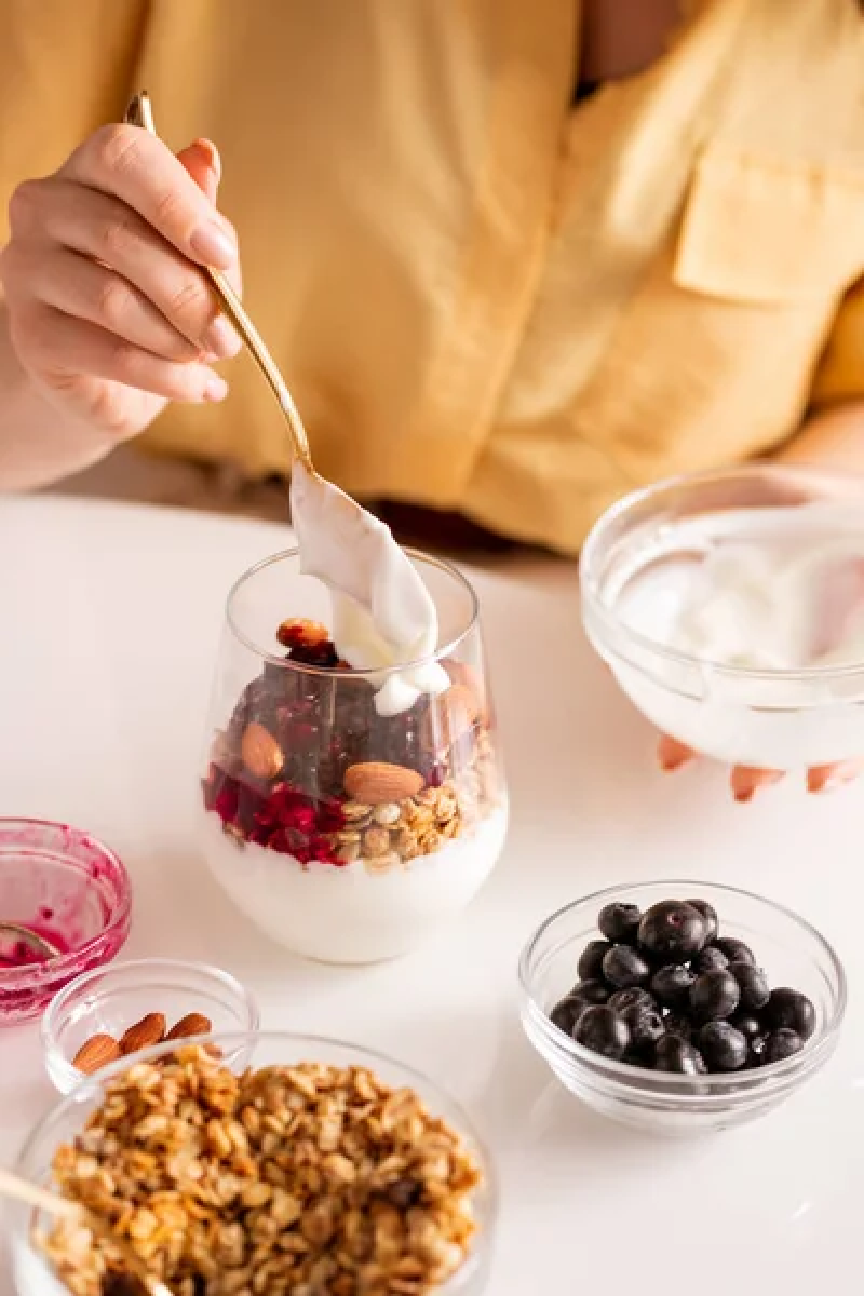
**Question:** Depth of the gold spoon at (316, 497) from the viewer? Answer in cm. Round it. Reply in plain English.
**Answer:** The camera is 80 centimetres from the gold spoon at (316, 497).

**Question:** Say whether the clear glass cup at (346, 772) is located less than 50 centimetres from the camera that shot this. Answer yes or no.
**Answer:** No.

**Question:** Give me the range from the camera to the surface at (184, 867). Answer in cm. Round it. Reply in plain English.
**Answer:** Its depth is about 84 centimetres.

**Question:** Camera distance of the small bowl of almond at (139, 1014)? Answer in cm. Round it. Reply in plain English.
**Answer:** I'd estimate 77 centimetres.

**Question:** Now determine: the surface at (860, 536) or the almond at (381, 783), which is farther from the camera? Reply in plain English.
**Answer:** The surface at (860, 536), it's more distant.

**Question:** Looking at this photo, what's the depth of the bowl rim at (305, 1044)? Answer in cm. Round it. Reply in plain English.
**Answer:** It's 70 centimetres away.

